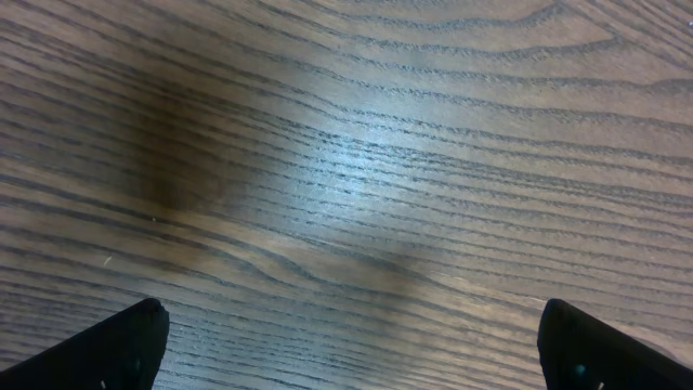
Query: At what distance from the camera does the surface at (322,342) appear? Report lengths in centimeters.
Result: 13.9 centimeters
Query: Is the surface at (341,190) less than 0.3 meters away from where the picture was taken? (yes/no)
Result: Yes
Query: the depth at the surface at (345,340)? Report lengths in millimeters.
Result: 141 millimeters
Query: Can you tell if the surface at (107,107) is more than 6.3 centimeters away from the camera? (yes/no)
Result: Yes
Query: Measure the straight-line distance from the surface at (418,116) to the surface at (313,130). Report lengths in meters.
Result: 0.041 meters
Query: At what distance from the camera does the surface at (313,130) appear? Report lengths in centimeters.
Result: 12.9 centimeters
